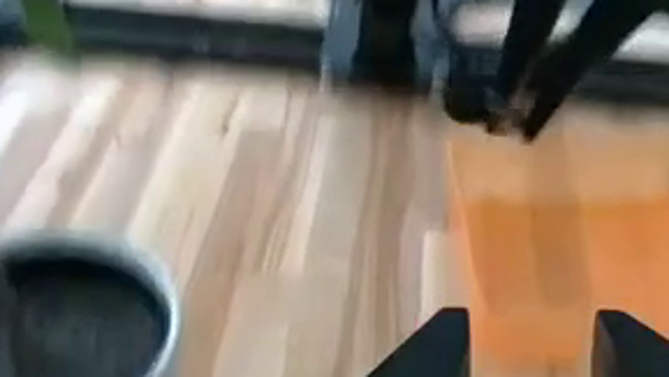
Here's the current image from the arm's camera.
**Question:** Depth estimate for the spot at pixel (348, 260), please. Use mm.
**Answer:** 577 mm.

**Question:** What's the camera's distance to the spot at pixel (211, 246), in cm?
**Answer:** 58.8 cm.

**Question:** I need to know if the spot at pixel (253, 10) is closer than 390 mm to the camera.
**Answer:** No.

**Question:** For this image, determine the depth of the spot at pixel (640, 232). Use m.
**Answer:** 0.601 m.

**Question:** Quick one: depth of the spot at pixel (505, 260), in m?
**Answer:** 0.576 m.

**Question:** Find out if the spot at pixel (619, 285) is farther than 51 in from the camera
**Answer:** No.

